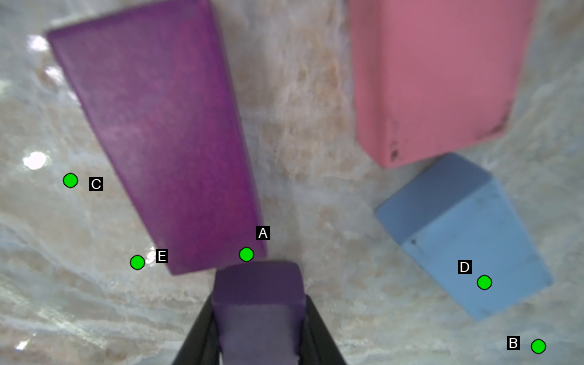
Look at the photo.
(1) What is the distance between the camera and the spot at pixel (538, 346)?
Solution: Roughly 162 millimetres.
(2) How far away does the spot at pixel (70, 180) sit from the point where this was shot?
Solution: Roughly 60 millimetres.
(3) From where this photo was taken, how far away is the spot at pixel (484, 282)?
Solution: Roughly 91 millimetres.
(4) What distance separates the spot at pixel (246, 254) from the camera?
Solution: Roughly 65 millimetres.
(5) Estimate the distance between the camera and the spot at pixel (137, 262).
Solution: Roughly 79 millimetres.
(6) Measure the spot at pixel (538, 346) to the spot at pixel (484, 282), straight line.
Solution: Roughly 118 millimetres.
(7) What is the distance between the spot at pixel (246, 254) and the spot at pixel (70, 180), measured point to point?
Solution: Roughly 55 millimetres.
